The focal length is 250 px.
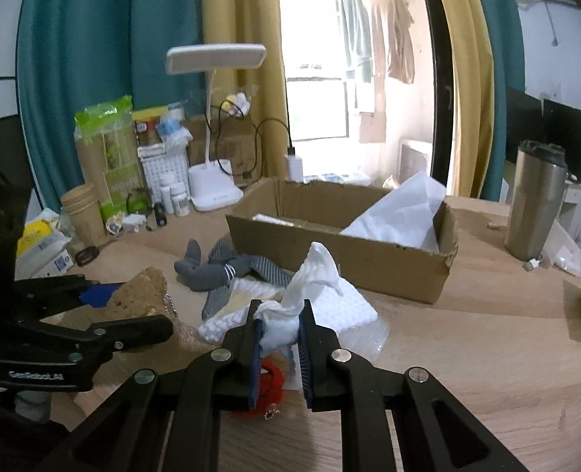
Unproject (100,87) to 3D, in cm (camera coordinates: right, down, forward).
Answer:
(-52.2, -42.0, 46.4)

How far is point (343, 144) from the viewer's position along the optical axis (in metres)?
2.352

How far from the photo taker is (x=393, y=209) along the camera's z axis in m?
0.303

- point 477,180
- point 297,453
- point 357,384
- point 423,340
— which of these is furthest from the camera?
point 477,180

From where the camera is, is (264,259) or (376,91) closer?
(264,259)

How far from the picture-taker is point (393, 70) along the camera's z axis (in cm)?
131.0

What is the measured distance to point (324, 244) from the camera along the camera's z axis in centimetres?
24.6

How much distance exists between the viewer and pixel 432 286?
0.704ft

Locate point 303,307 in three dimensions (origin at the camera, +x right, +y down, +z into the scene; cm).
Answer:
(0.6, 3.2, 11.2)

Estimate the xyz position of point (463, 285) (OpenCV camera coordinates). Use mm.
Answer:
(202, 56, 241)

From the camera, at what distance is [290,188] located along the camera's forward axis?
37.9 centimetres

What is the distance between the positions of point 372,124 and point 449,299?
2.422m

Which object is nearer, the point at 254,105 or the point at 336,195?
the point at 336,195

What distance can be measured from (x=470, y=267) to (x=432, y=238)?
0.223ft

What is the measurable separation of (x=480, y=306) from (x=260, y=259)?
0.864 ft

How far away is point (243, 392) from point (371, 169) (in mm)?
2665

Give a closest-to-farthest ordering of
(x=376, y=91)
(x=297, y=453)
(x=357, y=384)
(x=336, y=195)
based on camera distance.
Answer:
(x=357, y=384) → (x=297, y=453) → (x=336, y=195) → (x=376, y=91)

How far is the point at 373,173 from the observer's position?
250.0 cm

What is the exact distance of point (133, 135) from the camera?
1.386 feet

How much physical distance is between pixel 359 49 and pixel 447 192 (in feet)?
3.241

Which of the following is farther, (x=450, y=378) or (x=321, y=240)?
(x=321, y=240)

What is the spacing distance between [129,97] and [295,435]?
24.10 inches

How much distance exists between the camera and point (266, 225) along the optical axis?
268mm
